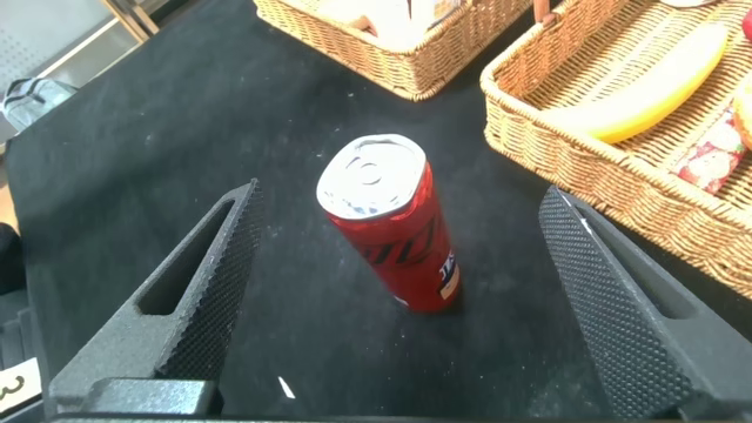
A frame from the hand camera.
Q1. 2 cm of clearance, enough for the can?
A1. no

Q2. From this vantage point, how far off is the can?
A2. From the viewpoint of this photo, the can is 18.7 cm away.

